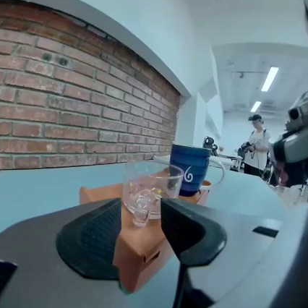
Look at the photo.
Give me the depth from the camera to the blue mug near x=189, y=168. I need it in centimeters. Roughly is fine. about 18 centimeters
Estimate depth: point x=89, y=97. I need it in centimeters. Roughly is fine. about 39 centimeters
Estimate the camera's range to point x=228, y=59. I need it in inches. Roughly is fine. about 73 inches
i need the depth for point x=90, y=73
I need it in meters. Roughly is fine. about 0.37 meters
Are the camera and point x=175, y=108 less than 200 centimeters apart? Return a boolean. true
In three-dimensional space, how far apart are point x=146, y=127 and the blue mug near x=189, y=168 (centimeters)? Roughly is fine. about 61 centimeters
